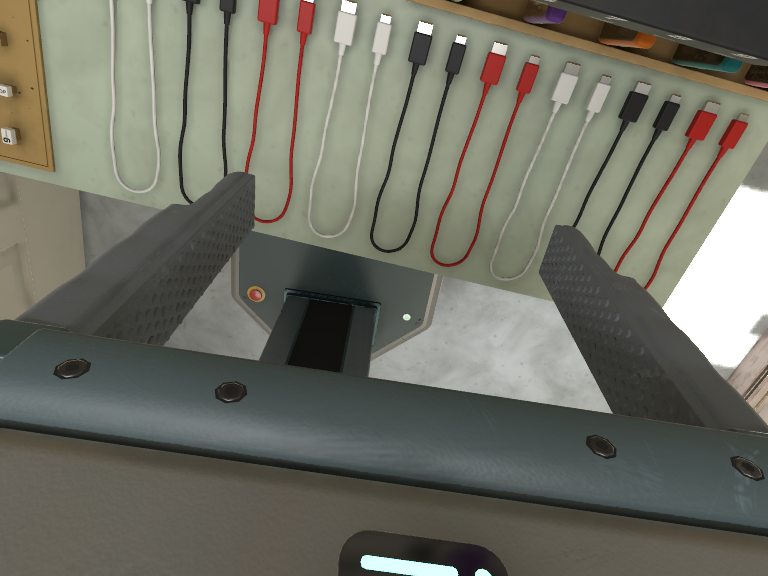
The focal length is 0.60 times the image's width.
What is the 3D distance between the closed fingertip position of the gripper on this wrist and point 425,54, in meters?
0.27

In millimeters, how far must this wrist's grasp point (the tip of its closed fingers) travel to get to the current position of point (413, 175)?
273

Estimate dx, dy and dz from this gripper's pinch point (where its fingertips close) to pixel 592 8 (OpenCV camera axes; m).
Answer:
(0.104, -0.122, 0.046)

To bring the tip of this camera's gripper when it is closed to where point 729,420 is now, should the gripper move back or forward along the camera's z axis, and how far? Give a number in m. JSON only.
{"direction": "back", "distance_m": 0.105}

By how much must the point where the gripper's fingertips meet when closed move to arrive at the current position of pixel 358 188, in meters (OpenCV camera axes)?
(-0.034, -0.073, 0.268)

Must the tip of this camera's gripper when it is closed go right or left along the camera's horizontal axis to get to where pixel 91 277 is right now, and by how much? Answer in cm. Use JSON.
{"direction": "left", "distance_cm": 7.8}

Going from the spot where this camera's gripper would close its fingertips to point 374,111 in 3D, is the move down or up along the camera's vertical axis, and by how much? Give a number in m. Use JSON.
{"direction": "up", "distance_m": 0.137}

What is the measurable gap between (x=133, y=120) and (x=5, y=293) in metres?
1.05

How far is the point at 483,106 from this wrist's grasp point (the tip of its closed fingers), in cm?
27.7

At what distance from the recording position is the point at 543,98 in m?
0.43

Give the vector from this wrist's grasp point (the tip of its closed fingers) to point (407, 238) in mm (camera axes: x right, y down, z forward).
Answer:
(17, -25, 289)

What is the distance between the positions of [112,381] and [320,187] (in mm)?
422

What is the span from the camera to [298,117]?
443 millimetres

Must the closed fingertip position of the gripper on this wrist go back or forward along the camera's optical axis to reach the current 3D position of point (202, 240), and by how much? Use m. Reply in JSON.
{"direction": "back", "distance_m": 0.058}

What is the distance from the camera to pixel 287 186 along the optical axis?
1.563 ft

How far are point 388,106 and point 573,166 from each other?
0.613 feet

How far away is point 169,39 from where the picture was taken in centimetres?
41.6

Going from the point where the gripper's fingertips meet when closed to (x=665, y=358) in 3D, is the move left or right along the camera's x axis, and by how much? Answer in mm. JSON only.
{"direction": "right", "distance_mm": 65}

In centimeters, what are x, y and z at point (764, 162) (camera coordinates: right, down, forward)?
(103.0, -34.0, 127.5)

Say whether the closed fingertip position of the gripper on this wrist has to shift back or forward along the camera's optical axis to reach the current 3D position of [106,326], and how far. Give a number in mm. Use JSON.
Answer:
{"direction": "back", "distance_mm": 106}
